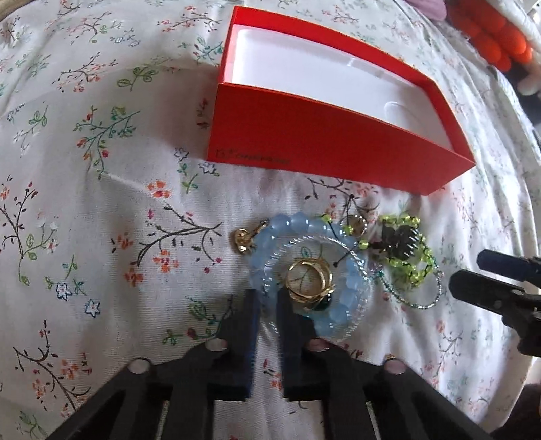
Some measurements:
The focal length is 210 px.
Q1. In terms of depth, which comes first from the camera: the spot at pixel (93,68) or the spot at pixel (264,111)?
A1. Between the spot at pixel (93,68) and the spot at pixel (264,111), the one closer to the camera is the spot at pixel (264,111).

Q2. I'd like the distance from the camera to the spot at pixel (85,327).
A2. The distance between the lens and the spot at pixel (85,327) is 3.5 inches.

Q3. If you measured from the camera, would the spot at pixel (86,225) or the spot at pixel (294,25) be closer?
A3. Of the spot at pixel (86,225) and the spot at pixel (294,25), the lower depth value goes to the spot at pixel (86,225).

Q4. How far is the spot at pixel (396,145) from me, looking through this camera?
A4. The depth of the spot at pixel (396,145) is 4.7 inches.

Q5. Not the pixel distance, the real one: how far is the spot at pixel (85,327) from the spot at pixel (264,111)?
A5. The direct distance between the spot at pixel (85,327) and the spot at pixel (264,111) works out to 5.3 inches.

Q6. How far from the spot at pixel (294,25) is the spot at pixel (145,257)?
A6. The distance separating the spot at pixel (145,257) and the spot at pixel (294,25) is roughly 6.7 inches.

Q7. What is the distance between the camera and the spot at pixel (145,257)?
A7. The spot at pixel (145,257) appears at a camera distance of 4.2 inches.

